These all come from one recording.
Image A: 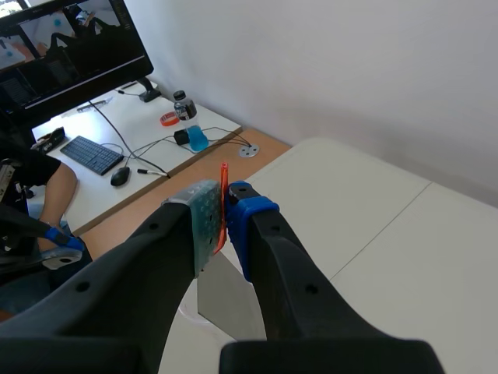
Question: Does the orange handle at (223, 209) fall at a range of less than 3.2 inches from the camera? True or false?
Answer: False

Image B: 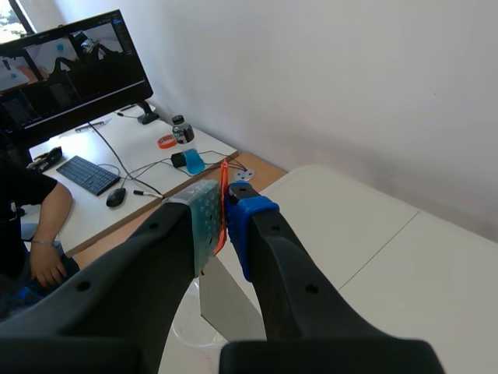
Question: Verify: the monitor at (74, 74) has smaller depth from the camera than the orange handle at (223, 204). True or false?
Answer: False

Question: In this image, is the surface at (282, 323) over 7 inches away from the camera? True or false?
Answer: False

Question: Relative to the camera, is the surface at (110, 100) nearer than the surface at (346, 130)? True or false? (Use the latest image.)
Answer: False

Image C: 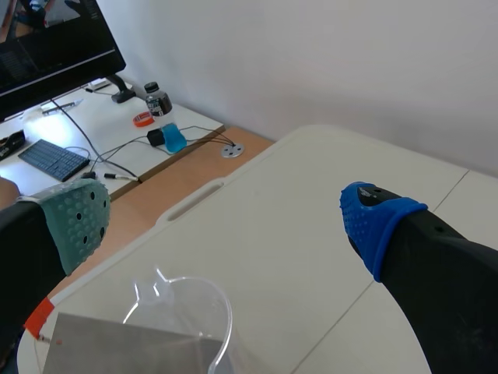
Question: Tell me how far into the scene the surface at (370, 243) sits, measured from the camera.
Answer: 3.9 inches

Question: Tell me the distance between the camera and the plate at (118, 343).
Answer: 9.4 inches

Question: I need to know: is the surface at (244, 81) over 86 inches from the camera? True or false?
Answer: False

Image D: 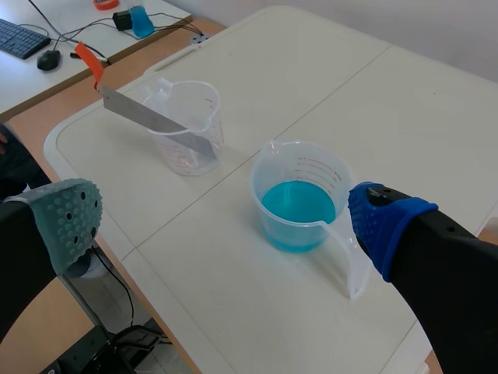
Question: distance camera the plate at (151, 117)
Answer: 13.1 inches

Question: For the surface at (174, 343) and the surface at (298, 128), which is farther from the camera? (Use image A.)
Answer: The surface at (298, 128)

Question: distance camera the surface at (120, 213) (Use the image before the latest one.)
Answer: 32.8 inches

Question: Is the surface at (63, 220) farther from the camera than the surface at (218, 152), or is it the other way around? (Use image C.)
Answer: The surface at (218, 152)

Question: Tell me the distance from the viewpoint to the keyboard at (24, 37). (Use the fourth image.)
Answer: 40.5 inches

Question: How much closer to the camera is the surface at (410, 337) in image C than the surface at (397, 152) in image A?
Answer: 17.7 inches

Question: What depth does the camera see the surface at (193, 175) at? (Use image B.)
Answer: 45.5 inches

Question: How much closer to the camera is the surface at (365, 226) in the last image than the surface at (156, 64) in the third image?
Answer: 45.1 inches

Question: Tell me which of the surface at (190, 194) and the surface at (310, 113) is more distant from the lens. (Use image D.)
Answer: The surface at (310, 113)

